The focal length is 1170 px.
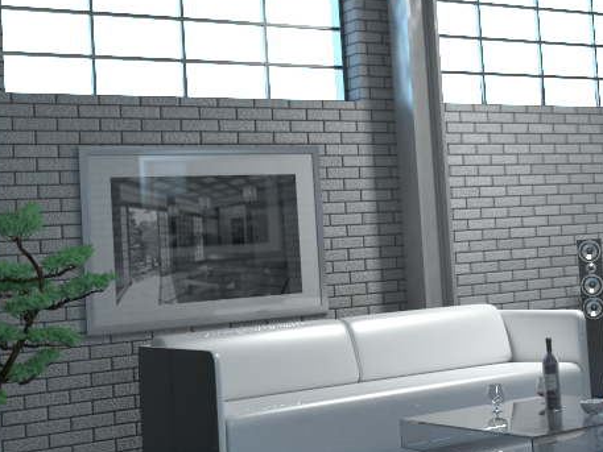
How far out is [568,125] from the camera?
8175mm

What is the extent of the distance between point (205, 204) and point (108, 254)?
2.07ft

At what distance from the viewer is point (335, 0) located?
24.5 feet

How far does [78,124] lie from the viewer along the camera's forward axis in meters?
6.41

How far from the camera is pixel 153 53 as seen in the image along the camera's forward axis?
6854mm

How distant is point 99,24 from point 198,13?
2.04 feet

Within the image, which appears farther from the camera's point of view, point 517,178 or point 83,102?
point 517,178

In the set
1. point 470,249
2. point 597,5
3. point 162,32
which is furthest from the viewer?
point 597,5

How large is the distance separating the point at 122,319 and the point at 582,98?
396cm

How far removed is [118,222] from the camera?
21.2 ft

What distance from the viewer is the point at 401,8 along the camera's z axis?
284 inches

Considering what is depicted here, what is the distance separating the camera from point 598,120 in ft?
27.3

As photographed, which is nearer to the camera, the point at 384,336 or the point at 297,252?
the point at 384,336

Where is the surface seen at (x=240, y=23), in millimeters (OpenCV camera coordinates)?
(-367, -1236, 7126)

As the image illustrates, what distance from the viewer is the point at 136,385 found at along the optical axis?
6489mm

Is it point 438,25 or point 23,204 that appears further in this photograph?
point 438,25

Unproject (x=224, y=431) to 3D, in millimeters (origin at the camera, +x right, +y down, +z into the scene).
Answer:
(-329, 897, 5210)

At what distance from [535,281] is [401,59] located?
186 centimetres

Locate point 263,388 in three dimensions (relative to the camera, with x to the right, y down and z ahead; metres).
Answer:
(-0.19, 0.81, 5.93)

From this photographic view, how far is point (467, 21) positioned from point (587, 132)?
1.20 meters

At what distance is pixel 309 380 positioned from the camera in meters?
6.07

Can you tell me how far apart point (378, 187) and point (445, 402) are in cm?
192

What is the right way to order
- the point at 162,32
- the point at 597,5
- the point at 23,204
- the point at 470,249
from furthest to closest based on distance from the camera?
the point at 597,5 → the point at 470,249 → the point at 162,32 → the point at 23,204
